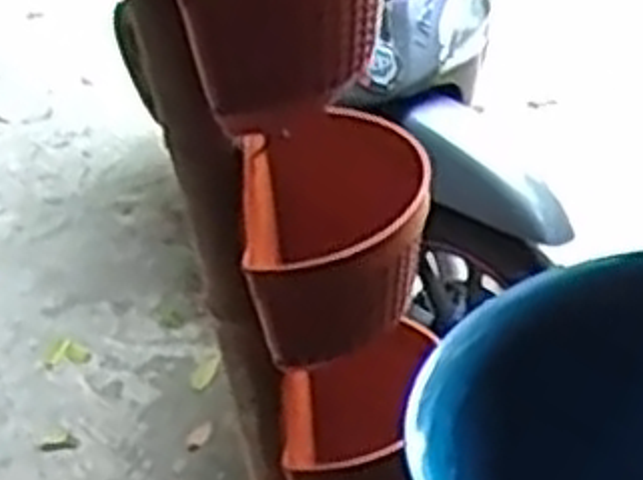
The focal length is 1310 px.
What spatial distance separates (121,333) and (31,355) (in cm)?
17.2

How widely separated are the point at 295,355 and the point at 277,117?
0.17 m

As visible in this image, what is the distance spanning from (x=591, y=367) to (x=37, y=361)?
5.739 feet

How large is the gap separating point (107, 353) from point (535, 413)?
5.712ft

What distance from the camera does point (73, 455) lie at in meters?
2.17

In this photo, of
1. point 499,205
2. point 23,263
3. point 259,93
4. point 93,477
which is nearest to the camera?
point 259,93

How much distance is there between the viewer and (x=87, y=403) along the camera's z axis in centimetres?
227.0

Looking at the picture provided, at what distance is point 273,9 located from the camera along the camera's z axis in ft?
2.45

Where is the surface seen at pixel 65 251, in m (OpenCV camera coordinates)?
(-0.546, 0.026, 2.865)

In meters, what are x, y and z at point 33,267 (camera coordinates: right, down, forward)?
(-0.593, 0.058, 2.769)

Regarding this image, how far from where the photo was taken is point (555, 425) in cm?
77.8

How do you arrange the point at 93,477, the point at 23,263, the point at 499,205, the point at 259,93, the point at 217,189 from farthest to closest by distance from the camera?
the point at 23,263 → the point at 93,477 → the point at 499,205 → the point at 217,189 → the point at 259,93

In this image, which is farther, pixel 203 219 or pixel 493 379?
pixel 203 219

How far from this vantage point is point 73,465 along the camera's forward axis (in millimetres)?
2163

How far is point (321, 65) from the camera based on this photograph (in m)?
0.78

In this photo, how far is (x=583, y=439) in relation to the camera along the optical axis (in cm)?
77.4

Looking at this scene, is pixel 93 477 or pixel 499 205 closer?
pixel 499 205

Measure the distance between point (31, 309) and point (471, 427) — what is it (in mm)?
1891

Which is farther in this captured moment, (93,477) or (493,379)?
(93,477)

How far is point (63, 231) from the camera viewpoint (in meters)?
2.88

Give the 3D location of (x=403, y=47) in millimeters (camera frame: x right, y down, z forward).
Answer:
(108, -250, 1711)

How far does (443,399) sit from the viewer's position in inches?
29.63

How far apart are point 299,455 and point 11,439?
139.5 centimetres
